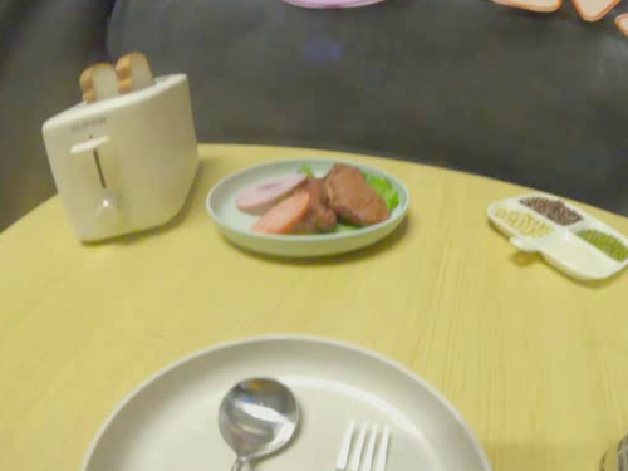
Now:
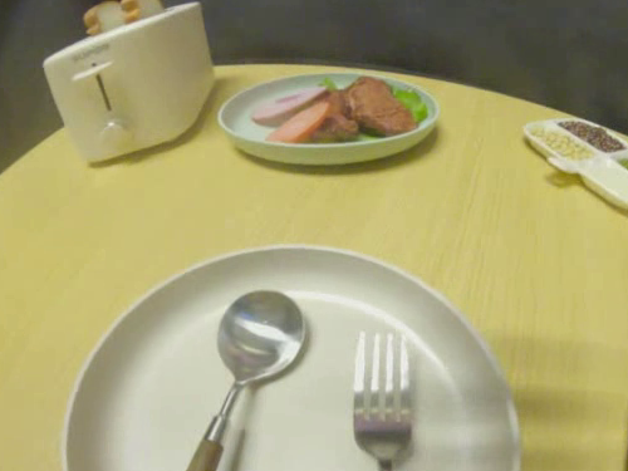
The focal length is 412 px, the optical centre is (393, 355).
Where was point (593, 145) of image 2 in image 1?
[552, 219]
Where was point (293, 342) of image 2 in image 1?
[288, 423]
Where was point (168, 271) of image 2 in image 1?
[167, 355]
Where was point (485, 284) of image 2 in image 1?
[457, 363]
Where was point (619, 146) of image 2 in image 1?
[577, 217]
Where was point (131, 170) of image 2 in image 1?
[123, 252]
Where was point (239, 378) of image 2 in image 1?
[240, 455]
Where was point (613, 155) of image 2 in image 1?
[571, 227]
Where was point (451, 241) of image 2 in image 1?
[425, 325]
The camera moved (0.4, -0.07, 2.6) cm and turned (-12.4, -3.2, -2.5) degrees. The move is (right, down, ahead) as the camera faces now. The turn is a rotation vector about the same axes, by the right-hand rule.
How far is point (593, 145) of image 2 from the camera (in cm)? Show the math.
Same point in image 1: (552, 219)
Lens distortion: too large to triangulate
Estimated depth ≈ 36.6 cm
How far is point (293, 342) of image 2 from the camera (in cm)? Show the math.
Same point in image 1: (288, 423)
Lens distortion: too large to triangulate
Estimated depth ≈ 20.9 cm
